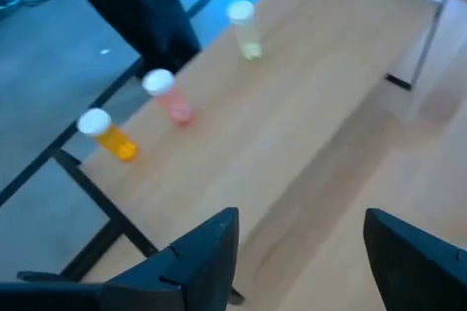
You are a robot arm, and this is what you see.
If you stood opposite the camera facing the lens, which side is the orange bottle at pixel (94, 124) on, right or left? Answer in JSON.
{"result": "right"}
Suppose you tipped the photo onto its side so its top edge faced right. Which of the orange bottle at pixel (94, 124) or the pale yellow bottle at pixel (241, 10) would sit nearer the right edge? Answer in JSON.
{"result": "the pale yellow bottle"}
